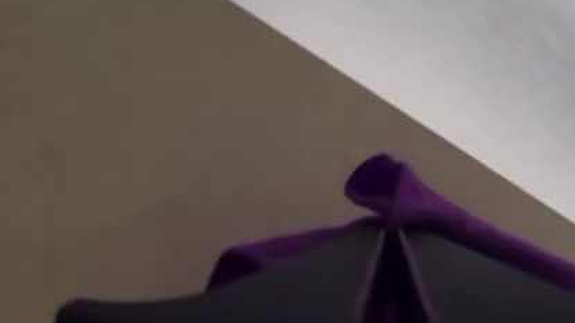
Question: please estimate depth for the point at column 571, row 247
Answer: ~14.1 inches

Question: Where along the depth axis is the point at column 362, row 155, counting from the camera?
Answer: ~11.7 inches

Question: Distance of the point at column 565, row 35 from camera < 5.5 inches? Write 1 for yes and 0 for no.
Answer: 0

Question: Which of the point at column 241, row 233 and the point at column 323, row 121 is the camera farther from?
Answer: The point at column 323, row 121

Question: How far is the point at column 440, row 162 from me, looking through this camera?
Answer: ~12.8 inches

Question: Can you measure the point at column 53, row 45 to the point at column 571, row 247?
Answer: ~16.3 inches

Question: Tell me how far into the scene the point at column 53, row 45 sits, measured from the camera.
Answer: ~9.1 inches

